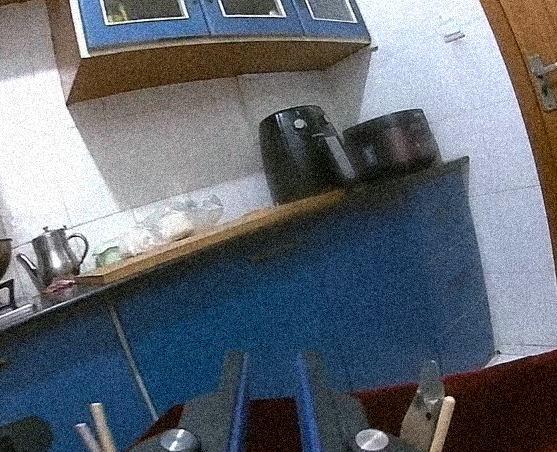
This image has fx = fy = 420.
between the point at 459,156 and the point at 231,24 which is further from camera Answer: point at 459,156
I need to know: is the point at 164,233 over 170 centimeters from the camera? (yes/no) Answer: No.
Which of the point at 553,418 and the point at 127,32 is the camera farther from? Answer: point at 127,32
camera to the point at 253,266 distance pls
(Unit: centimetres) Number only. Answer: 85.9
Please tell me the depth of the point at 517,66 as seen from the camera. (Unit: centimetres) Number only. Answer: 112.6
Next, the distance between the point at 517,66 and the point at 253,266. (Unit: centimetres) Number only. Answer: 105.7
